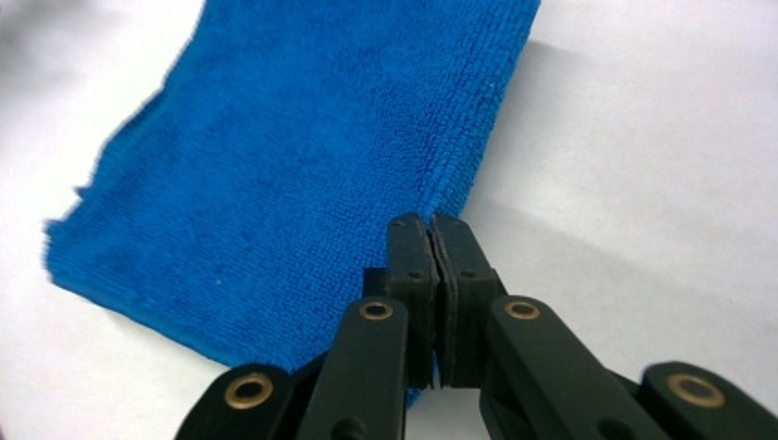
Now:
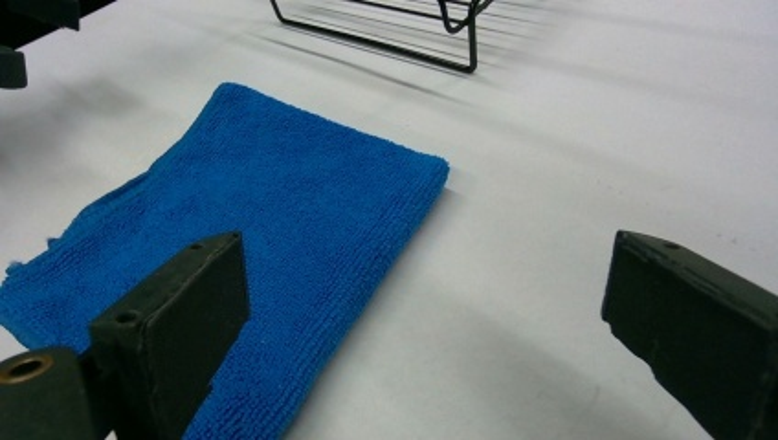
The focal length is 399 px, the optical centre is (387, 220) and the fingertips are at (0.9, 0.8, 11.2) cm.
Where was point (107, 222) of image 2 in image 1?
[138, 154]
